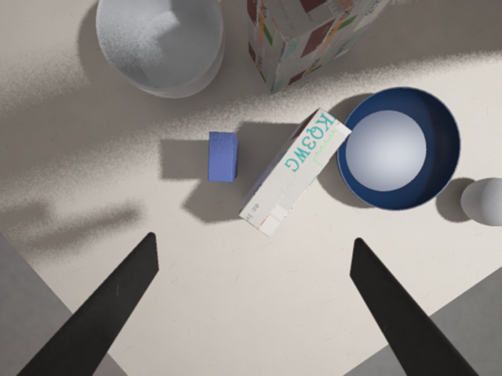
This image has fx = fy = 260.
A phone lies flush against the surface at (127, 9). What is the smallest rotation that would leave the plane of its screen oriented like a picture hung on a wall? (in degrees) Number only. 9
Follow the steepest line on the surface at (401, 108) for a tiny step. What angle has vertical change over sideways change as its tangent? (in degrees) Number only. 37
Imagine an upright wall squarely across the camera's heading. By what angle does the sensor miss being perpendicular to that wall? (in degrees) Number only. 6
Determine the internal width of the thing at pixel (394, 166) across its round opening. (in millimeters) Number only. 136
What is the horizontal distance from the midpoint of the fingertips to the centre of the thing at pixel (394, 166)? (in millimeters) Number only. 173
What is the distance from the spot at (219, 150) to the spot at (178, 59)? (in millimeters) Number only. 152
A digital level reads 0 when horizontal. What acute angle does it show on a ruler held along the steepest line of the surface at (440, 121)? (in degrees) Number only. 58
